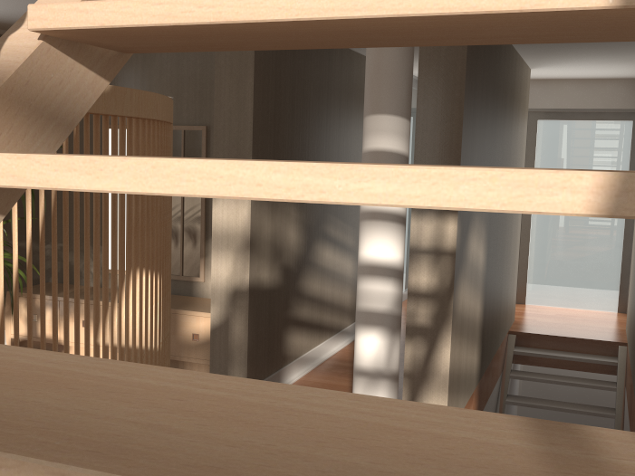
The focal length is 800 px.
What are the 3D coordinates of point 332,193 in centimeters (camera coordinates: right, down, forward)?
(1, -3, 59)

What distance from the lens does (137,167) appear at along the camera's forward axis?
2.12ft

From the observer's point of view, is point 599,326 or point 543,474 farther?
point 599,326

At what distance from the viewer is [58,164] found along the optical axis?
671 mm

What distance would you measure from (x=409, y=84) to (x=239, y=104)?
1.52 m

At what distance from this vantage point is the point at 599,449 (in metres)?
0.50

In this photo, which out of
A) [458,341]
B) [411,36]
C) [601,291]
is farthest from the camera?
[601,291]

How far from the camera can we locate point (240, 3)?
830 millimetres

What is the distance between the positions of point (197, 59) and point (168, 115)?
4453mm

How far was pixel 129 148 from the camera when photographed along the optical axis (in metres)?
1.45

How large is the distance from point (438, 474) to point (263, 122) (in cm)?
443

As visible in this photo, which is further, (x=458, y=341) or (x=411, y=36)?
(x=458, y=341)

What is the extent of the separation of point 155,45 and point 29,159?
0.39 m

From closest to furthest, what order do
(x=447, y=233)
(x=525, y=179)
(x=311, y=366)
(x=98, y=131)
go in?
(x=525, y=179)
(x=98, y=131)
(x=447, y=233)
(x=311, y=366)

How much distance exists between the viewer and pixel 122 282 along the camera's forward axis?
4.75 feet

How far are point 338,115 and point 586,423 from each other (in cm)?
514

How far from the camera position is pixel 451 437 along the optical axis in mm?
512

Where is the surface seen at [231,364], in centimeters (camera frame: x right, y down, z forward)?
(-52, 76, 482)

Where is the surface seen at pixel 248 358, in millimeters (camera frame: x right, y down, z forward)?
(-414, 727, 4799)

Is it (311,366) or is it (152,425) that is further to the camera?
(311,366)

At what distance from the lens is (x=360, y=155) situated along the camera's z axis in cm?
676

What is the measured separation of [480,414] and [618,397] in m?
6.72

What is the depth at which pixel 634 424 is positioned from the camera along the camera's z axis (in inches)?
205
